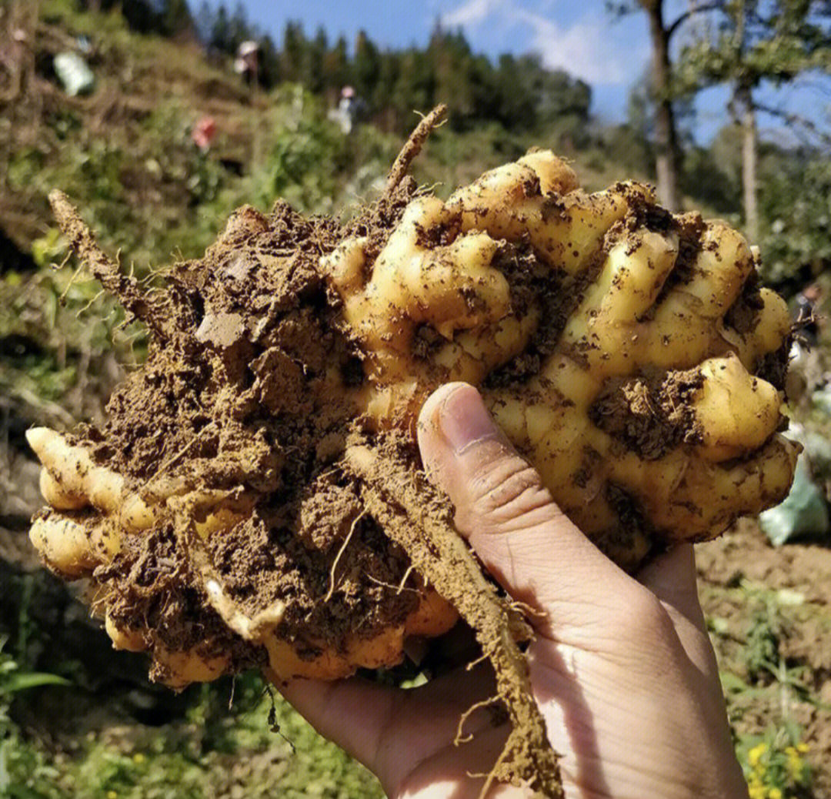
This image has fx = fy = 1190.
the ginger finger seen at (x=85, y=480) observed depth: 14 inches
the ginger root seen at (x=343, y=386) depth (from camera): 13 inches
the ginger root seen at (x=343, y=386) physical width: 9 inches
